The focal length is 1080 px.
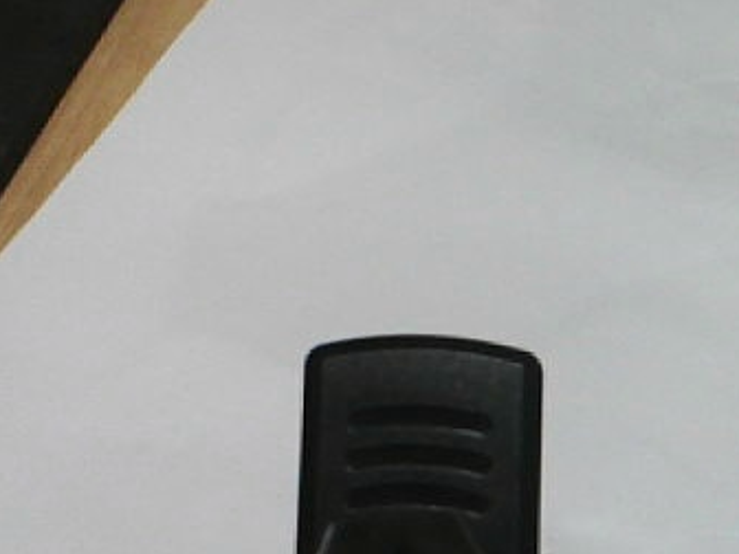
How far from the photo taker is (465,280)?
262 mm

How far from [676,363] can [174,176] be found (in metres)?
0.13

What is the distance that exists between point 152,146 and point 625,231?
12.3 cm

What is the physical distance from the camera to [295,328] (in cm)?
25.8

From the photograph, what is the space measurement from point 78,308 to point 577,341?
0.391 ft

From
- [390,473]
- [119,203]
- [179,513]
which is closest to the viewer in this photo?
[390,473]

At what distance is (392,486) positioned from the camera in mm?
153

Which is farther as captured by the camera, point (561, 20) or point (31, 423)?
point (561, 20)

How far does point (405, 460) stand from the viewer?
15.2cm

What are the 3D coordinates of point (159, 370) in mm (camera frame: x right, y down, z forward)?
(-49, 22, 254)

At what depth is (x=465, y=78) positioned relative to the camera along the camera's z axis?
0.29 meters

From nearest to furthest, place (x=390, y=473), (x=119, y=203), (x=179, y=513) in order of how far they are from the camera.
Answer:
(x=390, y=473), (x=179, y=513), (x=119, y=203)

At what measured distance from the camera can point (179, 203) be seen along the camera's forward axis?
0.910 feet

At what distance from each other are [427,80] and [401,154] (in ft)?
0.08

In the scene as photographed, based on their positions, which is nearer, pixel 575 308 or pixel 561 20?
pixel 575 308

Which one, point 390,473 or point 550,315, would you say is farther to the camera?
point 550,315

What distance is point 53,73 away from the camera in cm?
29.4

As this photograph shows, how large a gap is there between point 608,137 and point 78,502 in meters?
0.16

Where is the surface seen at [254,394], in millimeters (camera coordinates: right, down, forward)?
(-26, 27, 250)

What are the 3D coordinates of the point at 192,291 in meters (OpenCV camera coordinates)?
(-0.043, 0.004, 0.264)

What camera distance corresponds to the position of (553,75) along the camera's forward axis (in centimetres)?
29.1

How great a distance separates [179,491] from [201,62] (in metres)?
0.12

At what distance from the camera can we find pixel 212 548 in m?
0.23
